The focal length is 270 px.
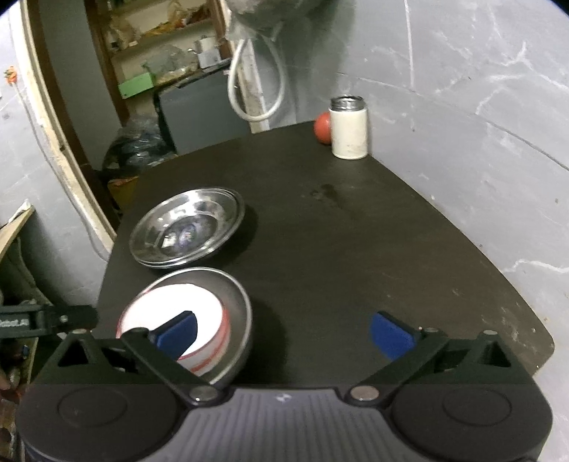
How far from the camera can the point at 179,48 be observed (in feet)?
5.218

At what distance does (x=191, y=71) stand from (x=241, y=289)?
201.8 centimetres

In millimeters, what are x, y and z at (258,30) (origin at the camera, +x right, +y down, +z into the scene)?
(-56, -428, 468)

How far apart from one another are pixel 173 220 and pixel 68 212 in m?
0.806

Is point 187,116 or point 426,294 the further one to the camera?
point 187,116

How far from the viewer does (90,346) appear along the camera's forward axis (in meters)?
0.062

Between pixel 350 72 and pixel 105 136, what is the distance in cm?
198.9

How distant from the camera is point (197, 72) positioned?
166.9cm

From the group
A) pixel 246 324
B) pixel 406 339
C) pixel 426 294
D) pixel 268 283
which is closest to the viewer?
pixel 406 339

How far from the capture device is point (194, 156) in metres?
0.624

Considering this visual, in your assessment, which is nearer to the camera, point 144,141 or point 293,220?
point 293,220

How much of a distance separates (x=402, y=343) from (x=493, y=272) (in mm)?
234

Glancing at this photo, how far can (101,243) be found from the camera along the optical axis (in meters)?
0.953

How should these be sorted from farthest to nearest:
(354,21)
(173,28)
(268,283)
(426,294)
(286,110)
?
(173,28)
(286,110)
(354,21)
(268,283)
(426,294)

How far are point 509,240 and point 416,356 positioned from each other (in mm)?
254

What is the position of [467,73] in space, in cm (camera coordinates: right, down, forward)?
(18.9, -16.7, 20.1)

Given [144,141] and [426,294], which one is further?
[144,141]

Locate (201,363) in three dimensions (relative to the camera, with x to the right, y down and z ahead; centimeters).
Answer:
(-5.9, 9.3, 17.2)

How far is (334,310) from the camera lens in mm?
249

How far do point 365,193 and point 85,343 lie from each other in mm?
382

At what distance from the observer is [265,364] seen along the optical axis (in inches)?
8.52

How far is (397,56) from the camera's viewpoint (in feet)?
0.980

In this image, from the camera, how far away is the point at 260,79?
80.1cm
